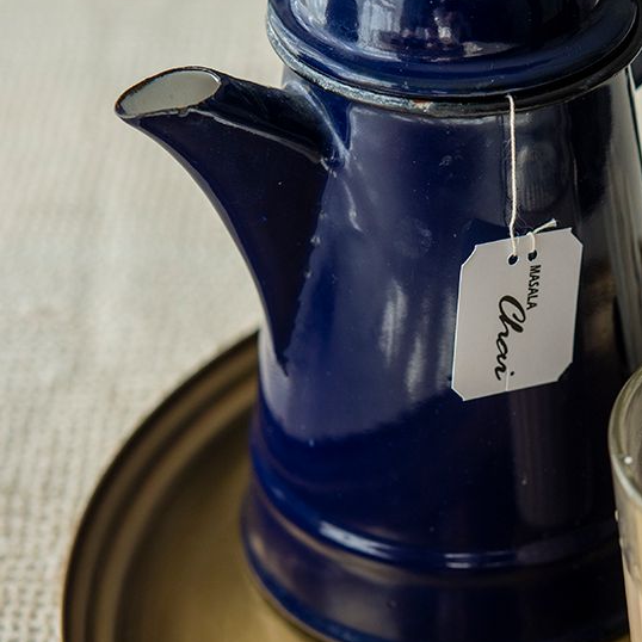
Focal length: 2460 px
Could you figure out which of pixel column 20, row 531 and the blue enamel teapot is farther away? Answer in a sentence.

Depth comparison of pixel column 20, row 531 and the blue enamel teapot: the farther is pixel column 20, row 531.

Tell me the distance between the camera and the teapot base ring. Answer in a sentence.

From the viewpoint of this photo, the teapot base ring is 646 millimeters away.

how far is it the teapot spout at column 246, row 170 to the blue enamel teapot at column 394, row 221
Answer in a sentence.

The estimated distance from the blue enamel teapot at column 394, row 221 to the teapot spout at column 246, row 170 is 39 millimeters.

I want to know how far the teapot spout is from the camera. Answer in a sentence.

As far as I can tell, the teapot spout is 599 millimeters from the camera.

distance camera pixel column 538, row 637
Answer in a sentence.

From the lens, pixel column 538, row 637 is about 658 millimeters away.

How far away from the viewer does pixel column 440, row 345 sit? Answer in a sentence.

As far as I can tell, pixel column 440, row 345 is 605 millimeters from the camera.

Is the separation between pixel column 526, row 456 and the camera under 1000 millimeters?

yep

